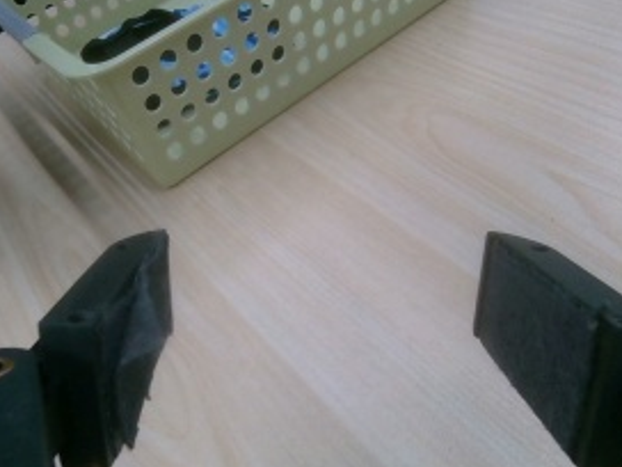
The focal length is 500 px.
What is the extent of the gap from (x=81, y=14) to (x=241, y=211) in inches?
9.39

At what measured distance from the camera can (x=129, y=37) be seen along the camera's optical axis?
0.310 meters

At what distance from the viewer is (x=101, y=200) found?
0.894 feet

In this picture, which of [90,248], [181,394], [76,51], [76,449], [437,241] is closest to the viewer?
[76,449]

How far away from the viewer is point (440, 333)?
0.648 ft

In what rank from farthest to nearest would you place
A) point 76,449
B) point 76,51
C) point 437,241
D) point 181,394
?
point 76,51, point 437,241, point 181,394, point 76,449

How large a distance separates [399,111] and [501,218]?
0.293 feet

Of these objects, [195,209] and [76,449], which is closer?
[76,449]

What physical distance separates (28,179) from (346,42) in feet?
0.689

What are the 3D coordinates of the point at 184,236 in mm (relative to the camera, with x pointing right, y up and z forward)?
(-64, -2, 247)

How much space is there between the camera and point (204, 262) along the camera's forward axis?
235 mm

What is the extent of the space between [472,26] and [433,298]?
200 mm

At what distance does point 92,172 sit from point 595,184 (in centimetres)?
26.5

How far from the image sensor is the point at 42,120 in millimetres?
329

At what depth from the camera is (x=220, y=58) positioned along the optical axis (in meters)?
0.244

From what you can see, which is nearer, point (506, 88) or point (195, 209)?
point (195, 209)

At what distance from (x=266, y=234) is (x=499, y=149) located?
0.403ft

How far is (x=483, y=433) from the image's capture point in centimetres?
17.3

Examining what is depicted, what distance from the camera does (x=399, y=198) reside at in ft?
0.795

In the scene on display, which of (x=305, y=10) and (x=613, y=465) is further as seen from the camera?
(x=305, y=10)

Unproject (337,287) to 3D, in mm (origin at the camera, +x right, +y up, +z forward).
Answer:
(11, -23, 217)

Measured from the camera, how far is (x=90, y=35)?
0.377 meters

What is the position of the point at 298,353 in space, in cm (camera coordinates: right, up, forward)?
(-0.5, -4.8, 20.0)
